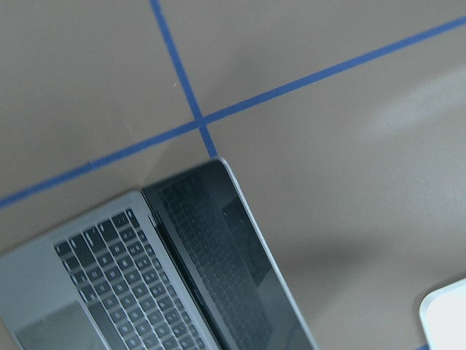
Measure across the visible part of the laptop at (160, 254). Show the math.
Real size ~ 31.8 cm
Edge pixels: (6, 254), (270, 254)
Size in pixels = 270 - 6 = 264 px
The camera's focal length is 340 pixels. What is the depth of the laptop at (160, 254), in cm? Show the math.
Distance from the camera = focal length * real size / size in pixels = 340 * 31.8 / 264 = 41.0 cm
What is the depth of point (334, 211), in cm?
43.6
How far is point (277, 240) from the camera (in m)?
0.432
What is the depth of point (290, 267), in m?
0.436
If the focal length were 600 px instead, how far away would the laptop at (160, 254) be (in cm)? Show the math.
Distance from the camera = focal length * real size / size in pixels = 600 * 31.8 / 264 = 72.3 cm
